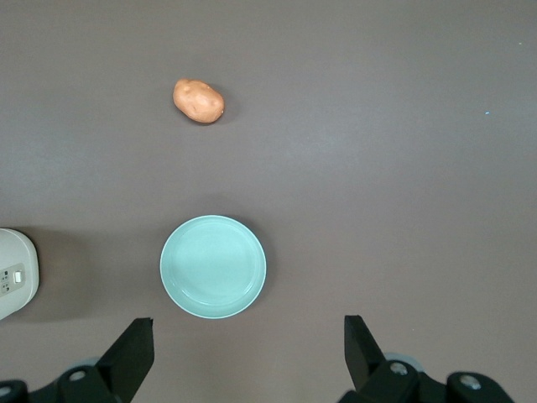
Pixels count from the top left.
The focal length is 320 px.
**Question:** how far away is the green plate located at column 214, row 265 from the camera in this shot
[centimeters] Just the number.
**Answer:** 62

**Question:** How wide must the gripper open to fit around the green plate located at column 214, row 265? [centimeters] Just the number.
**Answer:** 20

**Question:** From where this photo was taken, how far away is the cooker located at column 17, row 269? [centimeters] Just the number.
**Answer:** 55

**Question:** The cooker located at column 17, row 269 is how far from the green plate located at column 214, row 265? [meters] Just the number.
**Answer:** 0.34

